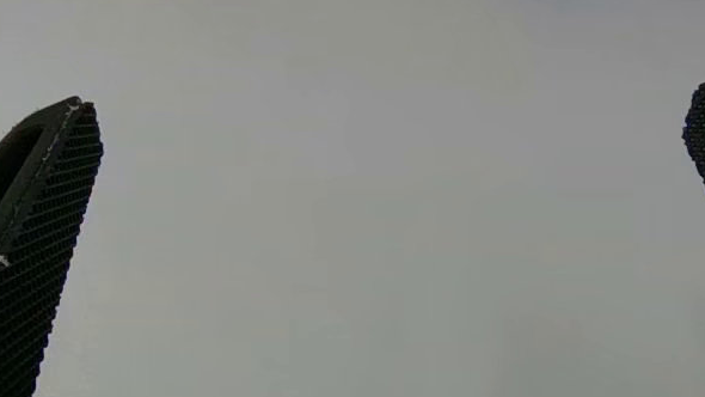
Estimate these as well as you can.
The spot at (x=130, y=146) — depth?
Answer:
34.9 centimeters
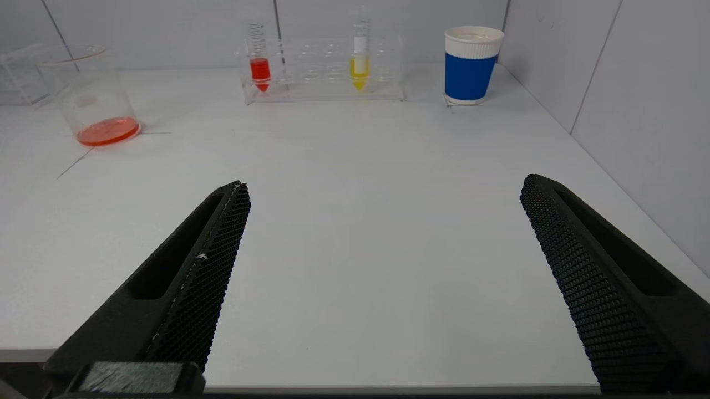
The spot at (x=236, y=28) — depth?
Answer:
63.7 centimeters
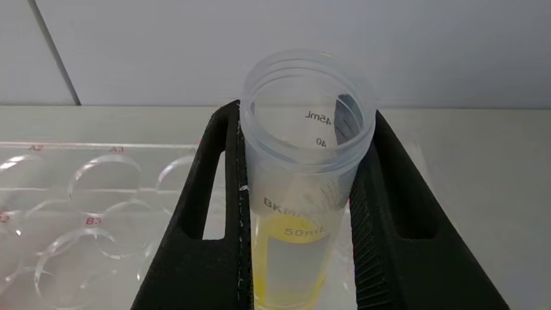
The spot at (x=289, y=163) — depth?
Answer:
10.0 centimeters
